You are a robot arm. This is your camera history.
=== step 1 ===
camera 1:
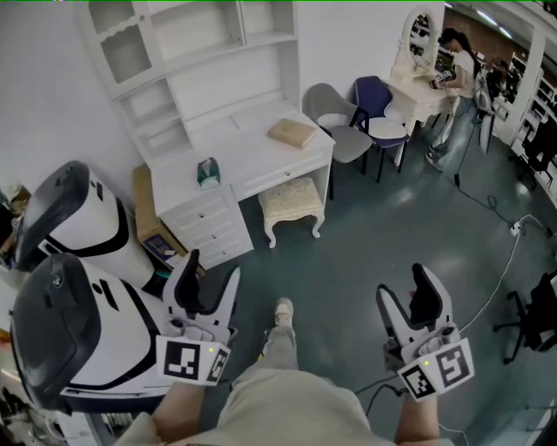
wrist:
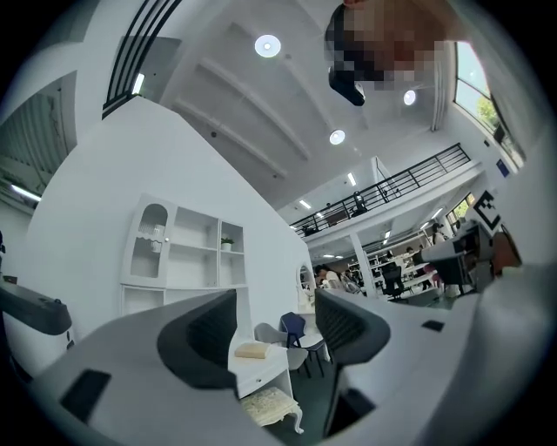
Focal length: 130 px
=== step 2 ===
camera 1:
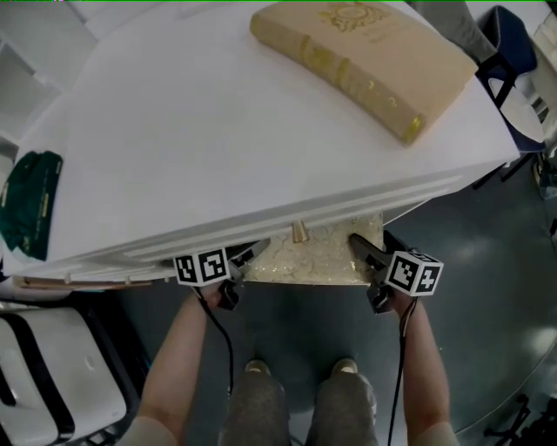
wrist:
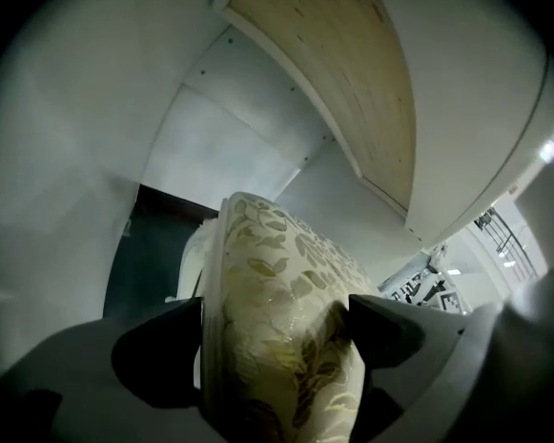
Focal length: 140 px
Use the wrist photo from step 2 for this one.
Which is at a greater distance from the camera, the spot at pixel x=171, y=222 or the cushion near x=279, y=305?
The spot at pixel x=171, y=222 is farther.
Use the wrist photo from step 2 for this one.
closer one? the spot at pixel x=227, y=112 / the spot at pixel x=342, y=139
The spot at pixel x=342, y=139.
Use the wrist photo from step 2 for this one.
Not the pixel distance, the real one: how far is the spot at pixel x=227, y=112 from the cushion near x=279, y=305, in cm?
Looks like 56 cm.
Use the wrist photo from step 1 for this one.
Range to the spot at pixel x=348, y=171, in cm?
It's about 497 cm away.
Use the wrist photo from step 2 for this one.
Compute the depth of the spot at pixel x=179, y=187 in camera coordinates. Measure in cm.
Roughly 53 cm from the viewpoint.
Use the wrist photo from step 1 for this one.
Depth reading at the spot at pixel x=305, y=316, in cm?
That's 177 cm.
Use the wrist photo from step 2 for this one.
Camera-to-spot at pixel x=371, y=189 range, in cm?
Somewhere near 42 cm.
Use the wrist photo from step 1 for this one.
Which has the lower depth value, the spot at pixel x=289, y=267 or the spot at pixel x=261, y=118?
Looks like the spot at pixel x=289, y=267.
